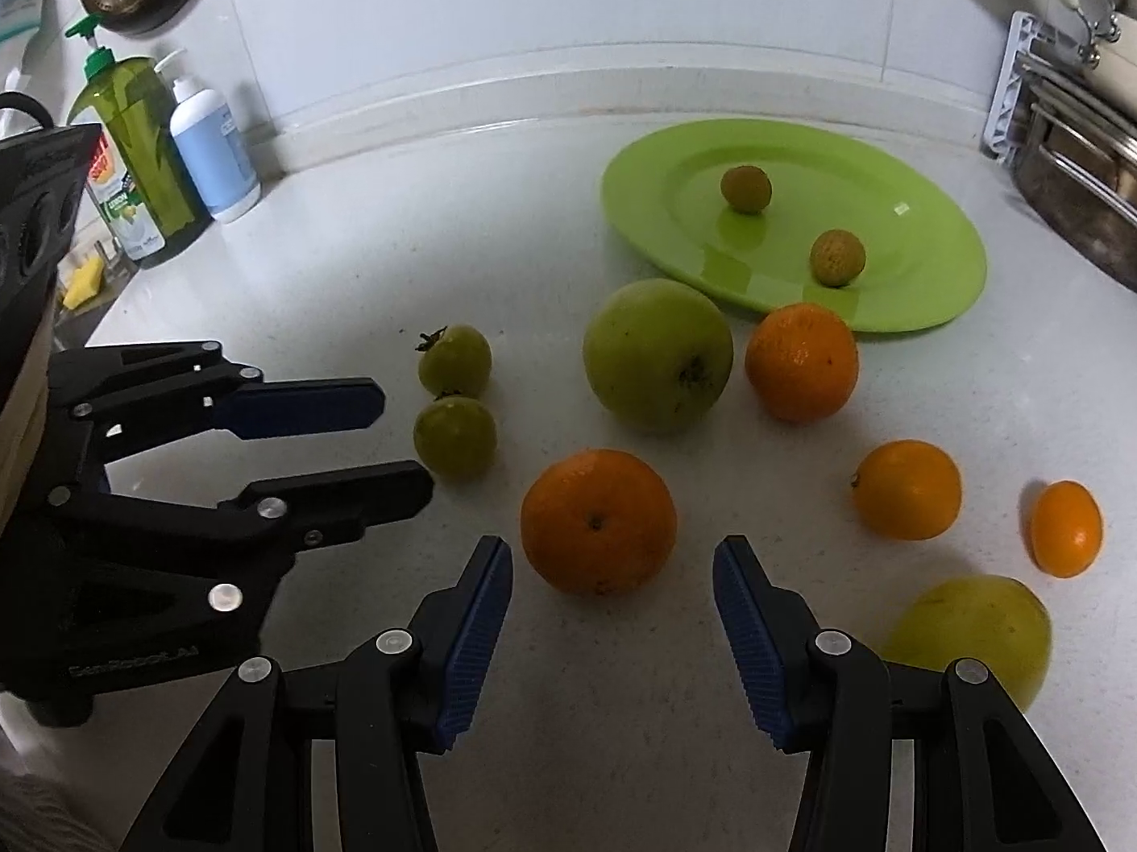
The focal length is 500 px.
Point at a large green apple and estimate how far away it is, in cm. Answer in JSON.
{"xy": [658, 355], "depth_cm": 14.5}
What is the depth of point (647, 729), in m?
0.117
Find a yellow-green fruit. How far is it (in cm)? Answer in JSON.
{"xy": [977, 633], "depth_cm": 8.5}
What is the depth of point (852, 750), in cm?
5.0
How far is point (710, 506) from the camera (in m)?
0.157
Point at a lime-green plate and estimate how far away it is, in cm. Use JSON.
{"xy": [912, 238], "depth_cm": 23.2}
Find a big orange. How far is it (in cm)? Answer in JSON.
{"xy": [599, 522], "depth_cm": 12.0}
